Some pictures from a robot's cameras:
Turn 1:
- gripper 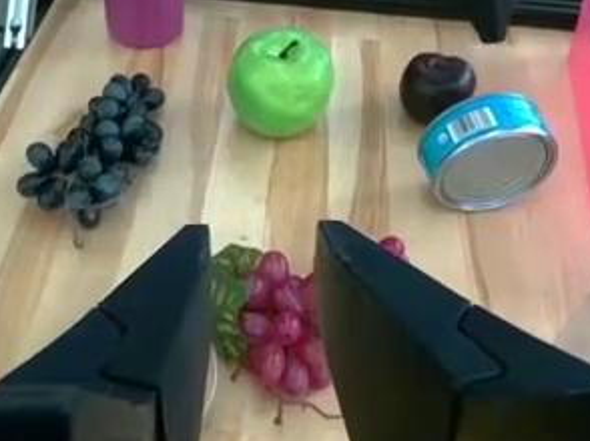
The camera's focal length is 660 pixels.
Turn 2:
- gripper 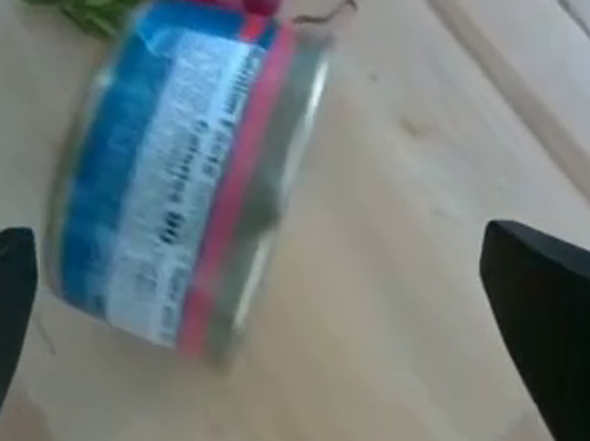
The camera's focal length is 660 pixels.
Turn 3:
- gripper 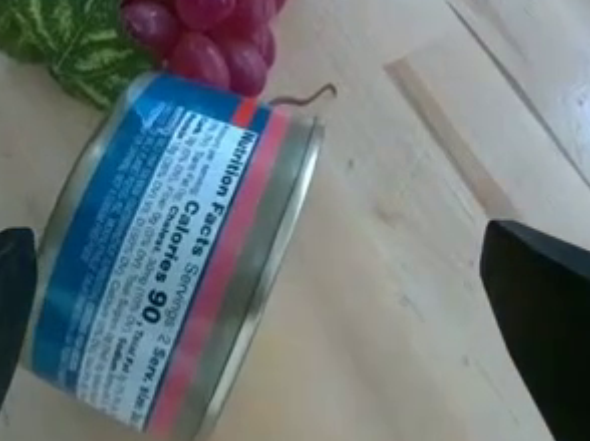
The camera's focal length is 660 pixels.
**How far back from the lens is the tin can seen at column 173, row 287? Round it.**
0.12 meters.

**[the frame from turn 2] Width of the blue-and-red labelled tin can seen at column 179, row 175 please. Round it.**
0.04 meters.

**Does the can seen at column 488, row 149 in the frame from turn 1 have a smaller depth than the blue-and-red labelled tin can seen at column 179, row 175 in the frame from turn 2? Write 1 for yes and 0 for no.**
0

